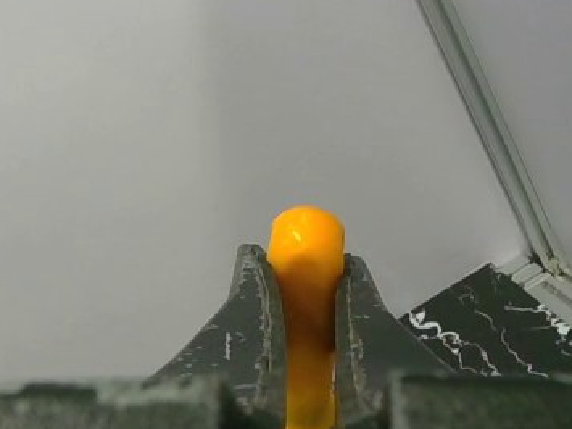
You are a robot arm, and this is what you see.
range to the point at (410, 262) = 80.3 cm
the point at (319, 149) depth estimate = 73.4 cm
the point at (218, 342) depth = 9.4 cm
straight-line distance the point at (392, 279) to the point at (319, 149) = 20.1 cm
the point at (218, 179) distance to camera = 72.4 cm
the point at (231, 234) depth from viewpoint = 74.9 cm
